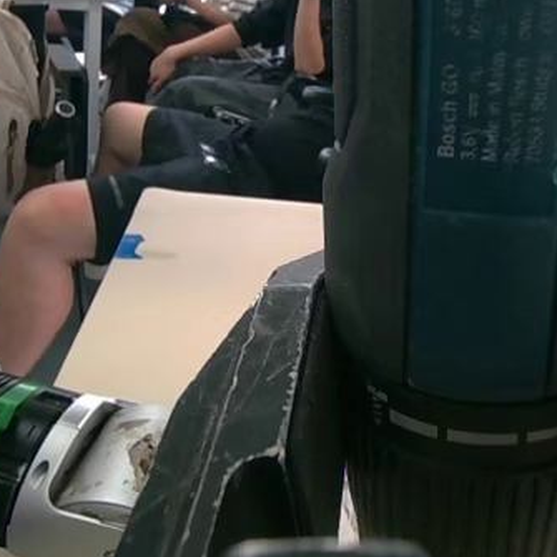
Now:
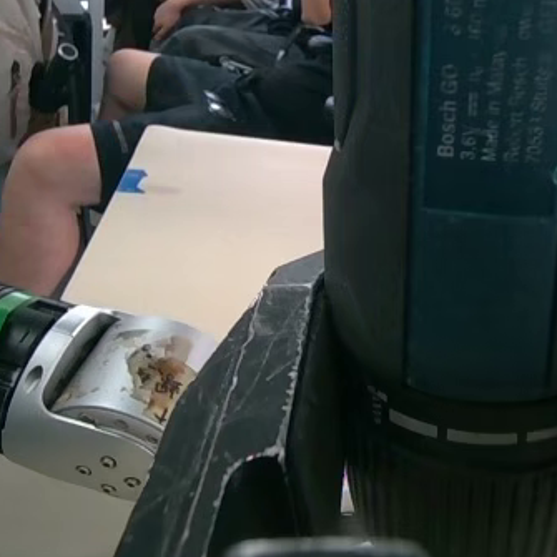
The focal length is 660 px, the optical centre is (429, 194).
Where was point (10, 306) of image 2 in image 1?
[17, 400]
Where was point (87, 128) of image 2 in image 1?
[83, 184]
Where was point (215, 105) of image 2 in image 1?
[210, 158]
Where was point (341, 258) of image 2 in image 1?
on the gripper
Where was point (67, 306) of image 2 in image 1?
[72, 396]
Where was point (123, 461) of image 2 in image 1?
hidden
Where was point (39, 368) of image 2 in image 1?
[45, 463]
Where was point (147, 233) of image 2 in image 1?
[145, 302]
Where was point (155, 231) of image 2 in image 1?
[153, 300]
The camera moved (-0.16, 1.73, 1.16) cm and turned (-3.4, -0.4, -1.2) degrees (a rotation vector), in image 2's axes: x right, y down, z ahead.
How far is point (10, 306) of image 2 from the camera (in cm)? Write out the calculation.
Match in image 1: (17, 400)
Lens distortion: small
With the camera's turn undone = (17, 400) rotated by (3.4, 0.4, 1.2) degrees = (26, 349)
Disparity in y = 349 - 306 = 43 px
Pixels from centre = 349 - 194 = 155 px
Depth = (focal length · move down - pixels from centre · move ahead) / disparity = (660 · 1.73 - 155 · 1.16) / 43 = (1141.8 - 179.8) / 43 = 962 / 43 = 22.4 cm
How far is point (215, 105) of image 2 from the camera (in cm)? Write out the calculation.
Match in image 1: (210, 158)
Lens distortion: small
With the camera's turn undone = (210, 158) rotated by (3.4, 0.4, 1.2) degrees = (215, 114)
Disparity in y = 114 - 105 = 9 px, too small to triangulate
Estimated depth ≈ 132.5 cm
